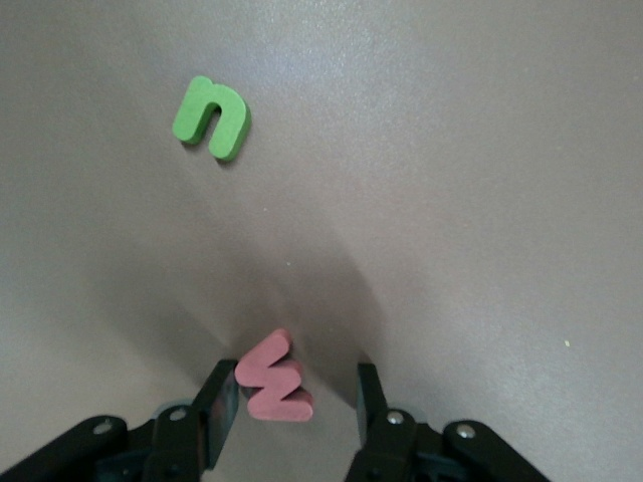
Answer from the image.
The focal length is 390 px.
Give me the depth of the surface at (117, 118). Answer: around 14.6 centimeters
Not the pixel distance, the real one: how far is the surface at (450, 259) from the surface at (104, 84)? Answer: around 14.7 centimeters
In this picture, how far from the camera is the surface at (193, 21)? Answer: around 14.2 centimeters
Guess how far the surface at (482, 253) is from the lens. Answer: around 14.9 centimeters
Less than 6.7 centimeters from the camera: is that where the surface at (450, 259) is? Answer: nope
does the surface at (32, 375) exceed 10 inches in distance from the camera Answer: nope
